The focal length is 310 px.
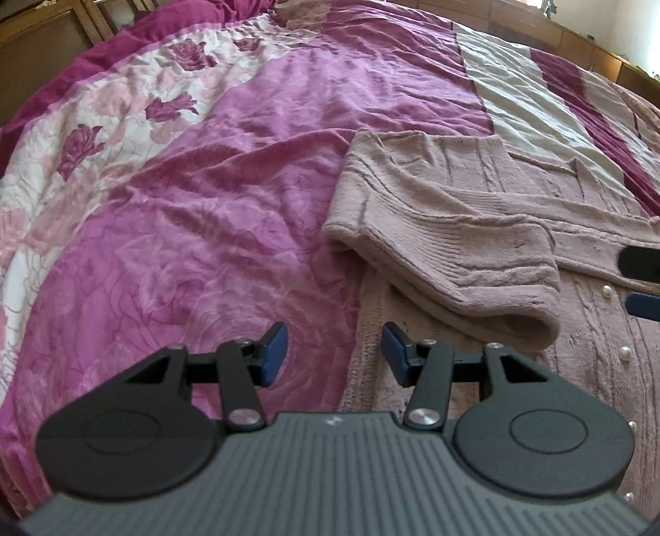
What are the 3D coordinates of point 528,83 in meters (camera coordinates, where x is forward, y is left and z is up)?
(0.596, -0.510, 0.447)

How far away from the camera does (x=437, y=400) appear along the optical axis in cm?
6.5

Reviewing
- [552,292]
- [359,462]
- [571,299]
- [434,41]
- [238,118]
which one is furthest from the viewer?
[434,41]

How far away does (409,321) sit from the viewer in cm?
19.1

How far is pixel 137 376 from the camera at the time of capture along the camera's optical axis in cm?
7.1

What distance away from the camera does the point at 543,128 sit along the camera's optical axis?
439 millimetres

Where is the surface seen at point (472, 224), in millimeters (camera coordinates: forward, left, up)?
(231, -113, 24)

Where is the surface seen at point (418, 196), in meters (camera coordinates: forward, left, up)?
(0.274, -0.078, 0.053)

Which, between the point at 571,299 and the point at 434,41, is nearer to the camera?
the point at 571,299

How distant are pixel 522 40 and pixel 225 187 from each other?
8.348ft

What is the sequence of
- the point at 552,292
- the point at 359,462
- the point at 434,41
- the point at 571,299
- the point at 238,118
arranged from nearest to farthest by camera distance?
the point at 359,462, the point at 552,292, the point at 571,299, the point at 238,118, the point at 434,41

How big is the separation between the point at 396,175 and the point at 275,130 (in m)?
0.164

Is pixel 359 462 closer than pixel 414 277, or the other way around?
pixel 359 462

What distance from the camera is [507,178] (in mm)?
322

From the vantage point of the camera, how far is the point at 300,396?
0.163 metres

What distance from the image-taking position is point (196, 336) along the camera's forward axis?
18.5 centimetres

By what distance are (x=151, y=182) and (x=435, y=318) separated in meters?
0.308

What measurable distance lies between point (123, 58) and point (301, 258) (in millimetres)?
591

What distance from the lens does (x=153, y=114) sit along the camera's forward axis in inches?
14.51

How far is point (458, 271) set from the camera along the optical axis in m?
0.208

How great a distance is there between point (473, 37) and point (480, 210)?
86.5 centimetres

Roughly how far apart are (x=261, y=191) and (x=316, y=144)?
0.277ft
